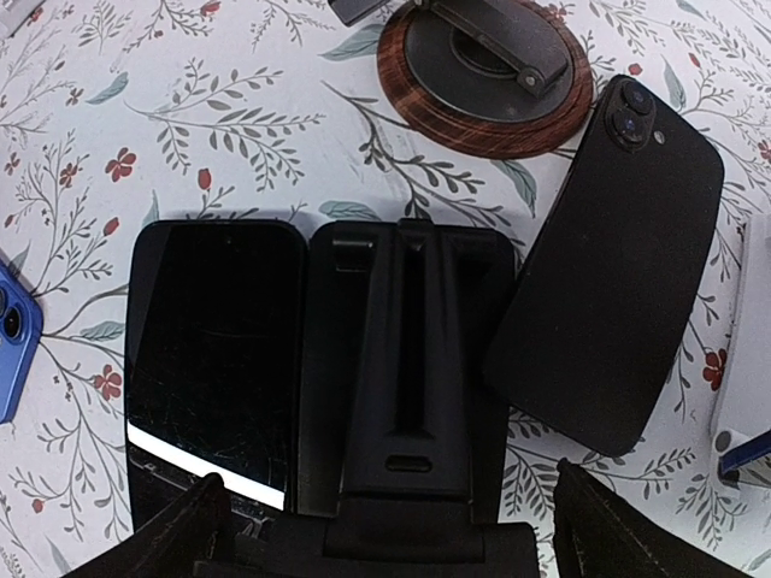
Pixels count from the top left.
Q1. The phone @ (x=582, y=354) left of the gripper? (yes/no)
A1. no

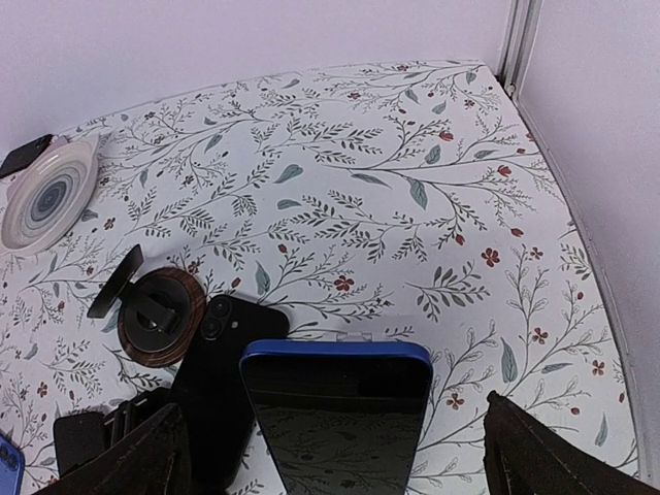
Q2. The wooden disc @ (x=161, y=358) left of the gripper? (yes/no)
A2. yes

